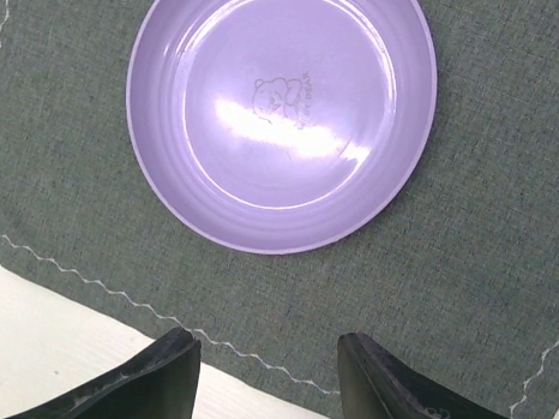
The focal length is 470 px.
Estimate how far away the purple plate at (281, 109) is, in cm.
30.2
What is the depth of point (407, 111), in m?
0.292
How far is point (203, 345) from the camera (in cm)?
35.2
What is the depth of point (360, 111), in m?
0.305
